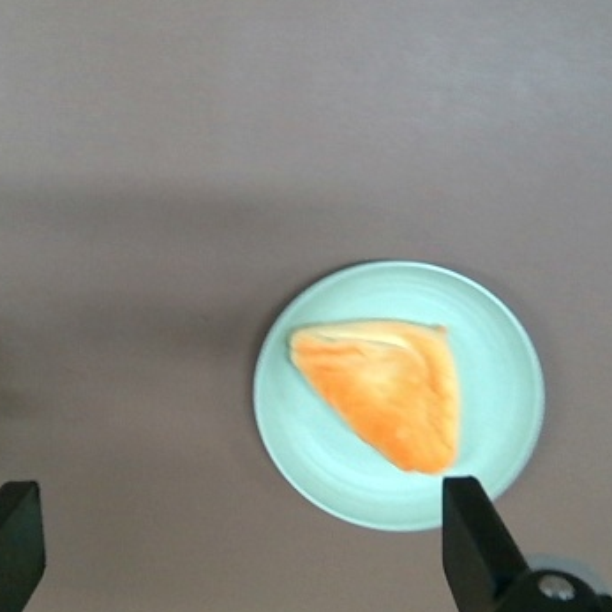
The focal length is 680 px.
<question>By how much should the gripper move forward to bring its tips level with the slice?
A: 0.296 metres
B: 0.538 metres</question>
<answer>A: 0.296 metres</answer>
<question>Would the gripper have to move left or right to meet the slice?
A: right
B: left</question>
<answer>A: right</answer>
